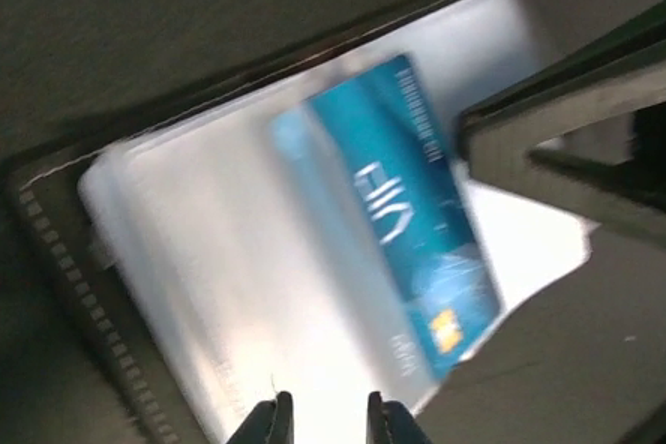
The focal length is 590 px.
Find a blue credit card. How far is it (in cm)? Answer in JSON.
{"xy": [380, 123], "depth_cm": 15.3}
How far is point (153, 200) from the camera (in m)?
0.12
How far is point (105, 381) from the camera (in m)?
0.12
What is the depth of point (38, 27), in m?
0.12
